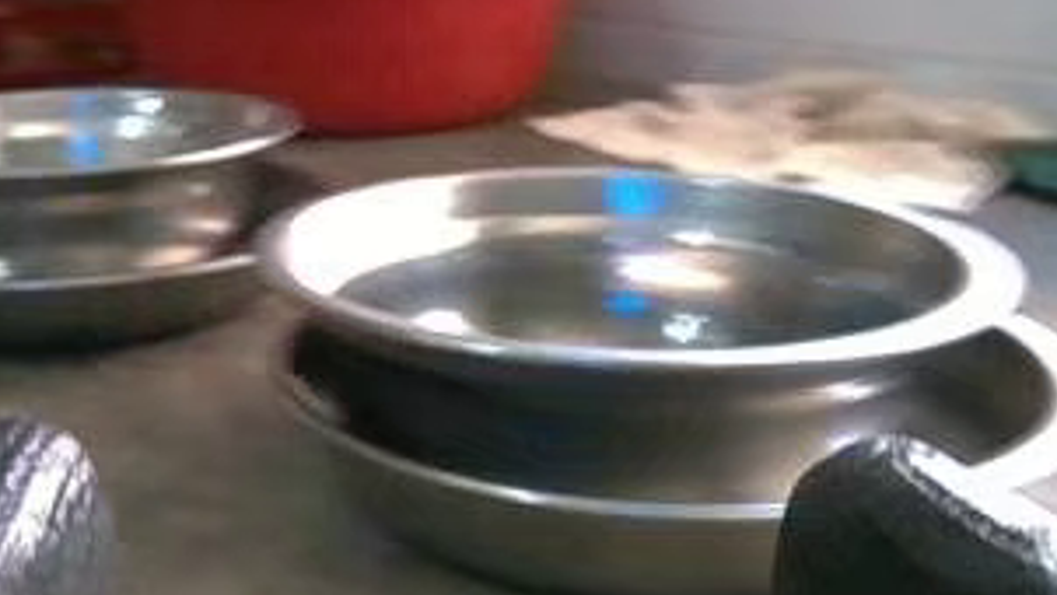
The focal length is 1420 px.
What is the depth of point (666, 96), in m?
0.786
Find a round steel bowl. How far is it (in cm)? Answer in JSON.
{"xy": [628, 285], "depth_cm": 36.4}
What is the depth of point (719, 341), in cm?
35.0
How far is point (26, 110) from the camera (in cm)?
52.5
